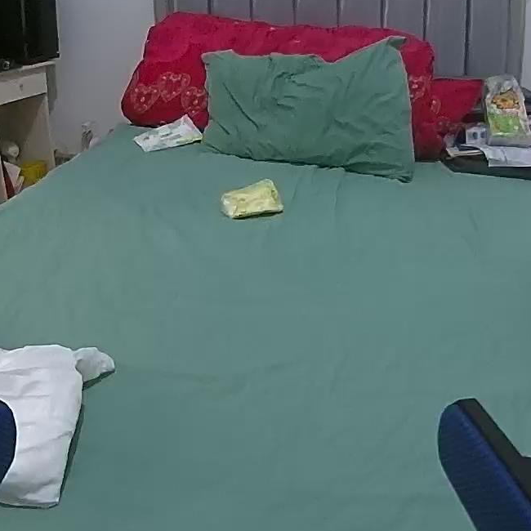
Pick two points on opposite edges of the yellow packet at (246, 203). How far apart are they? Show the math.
Actual size ≈ 11.7 cm
Opposite edges: (222, 212), (277, 194)
Size in the image = √((277 - 222)² + (212 - 194)²) = 58 px
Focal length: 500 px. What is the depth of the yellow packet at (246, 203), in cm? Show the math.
Depth = focal length × actual size / size in the image = 500 × 11.7 / 58 = 100.9 cm
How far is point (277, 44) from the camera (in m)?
1.535
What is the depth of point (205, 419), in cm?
52.5
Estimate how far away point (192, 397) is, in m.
0.556
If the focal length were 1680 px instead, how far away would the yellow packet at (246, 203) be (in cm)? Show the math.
Depth = focal length × actual size / size in the image = 1680 × 11.7 / 58 = 338.9 cm
